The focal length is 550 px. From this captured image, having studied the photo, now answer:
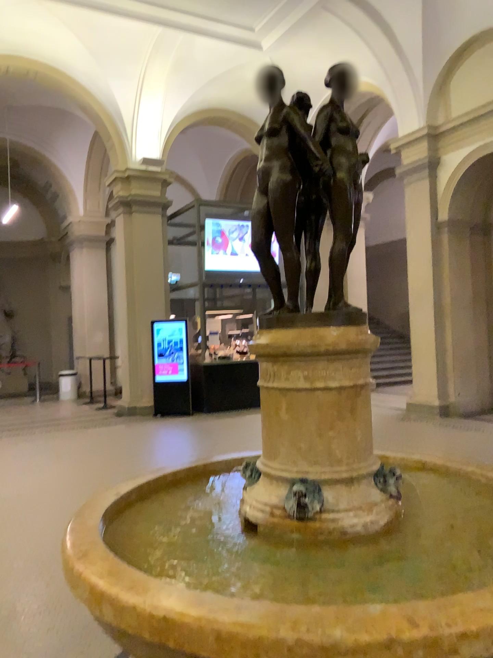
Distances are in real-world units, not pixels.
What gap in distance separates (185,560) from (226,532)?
229mm

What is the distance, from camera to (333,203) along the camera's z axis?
2.11 meters

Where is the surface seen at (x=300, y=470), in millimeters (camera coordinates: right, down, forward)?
(203, 548, 2014)

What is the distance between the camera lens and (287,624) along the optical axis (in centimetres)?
132

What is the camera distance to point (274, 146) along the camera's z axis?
2.19 metres

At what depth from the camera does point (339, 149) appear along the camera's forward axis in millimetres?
2133

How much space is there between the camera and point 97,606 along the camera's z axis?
154 centimetres

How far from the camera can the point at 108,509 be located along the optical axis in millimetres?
2314

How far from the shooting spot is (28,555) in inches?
149

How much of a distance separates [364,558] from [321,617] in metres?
0.66

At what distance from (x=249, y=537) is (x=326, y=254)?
1.14 meters

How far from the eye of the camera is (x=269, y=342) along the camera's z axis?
6.77ft

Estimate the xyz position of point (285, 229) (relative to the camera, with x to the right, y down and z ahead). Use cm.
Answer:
(15, -36, 209)

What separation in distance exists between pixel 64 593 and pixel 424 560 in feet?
7.50

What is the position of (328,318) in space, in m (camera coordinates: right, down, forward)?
(0.31, -0.01, 2.04)

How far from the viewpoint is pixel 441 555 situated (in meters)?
1.94

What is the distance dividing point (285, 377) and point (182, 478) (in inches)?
42.1

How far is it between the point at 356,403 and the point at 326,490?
0.34 metres
